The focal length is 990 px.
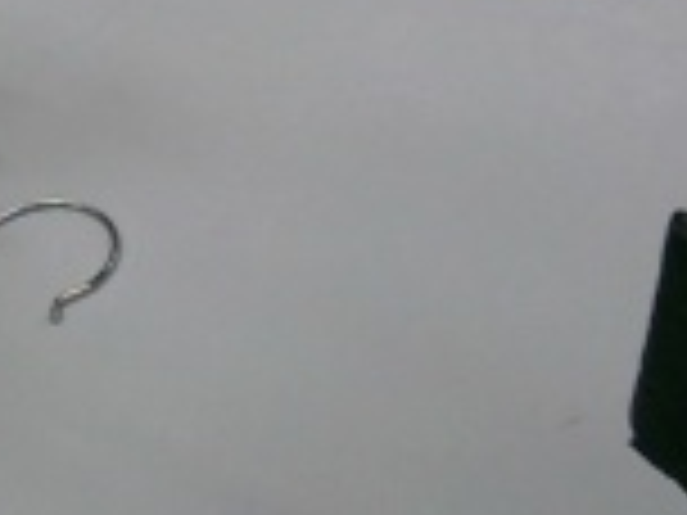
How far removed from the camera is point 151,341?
278mm

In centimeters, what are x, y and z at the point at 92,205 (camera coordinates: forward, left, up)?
(31.8, 8.3, 1.7)

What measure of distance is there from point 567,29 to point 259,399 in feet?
0.684

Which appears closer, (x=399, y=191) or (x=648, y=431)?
(x=648, y=431)

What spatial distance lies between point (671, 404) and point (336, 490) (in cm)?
15.8

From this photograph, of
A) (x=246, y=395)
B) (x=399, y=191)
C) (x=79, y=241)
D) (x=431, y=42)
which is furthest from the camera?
(x=431, y=42)

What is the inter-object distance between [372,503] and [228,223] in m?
0.105

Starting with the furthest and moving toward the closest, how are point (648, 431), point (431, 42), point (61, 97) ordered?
point (431, 42) > point (61, 97) > point (648, 431)

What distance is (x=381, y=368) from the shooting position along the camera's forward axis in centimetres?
27.7

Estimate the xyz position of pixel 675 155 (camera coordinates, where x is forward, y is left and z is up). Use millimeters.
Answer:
(345, -102, 33)

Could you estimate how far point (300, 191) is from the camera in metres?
0.327

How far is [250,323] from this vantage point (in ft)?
0.936

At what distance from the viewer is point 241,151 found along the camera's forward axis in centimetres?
34.0

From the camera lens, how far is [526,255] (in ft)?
1.017

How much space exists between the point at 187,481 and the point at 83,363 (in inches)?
1.92

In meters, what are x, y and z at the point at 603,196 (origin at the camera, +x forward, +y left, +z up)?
(0.330, -0.077, 0.020)

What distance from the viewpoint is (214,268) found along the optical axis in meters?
0.300

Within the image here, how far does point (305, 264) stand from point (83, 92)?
122 mm

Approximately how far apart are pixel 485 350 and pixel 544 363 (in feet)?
0.048

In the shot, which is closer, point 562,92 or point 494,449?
point 494,449

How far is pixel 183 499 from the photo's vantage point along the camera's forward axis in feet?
0.800

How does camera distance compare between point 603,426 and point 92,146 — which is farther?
point 92,146

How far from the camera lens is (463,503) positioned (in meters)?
0.249
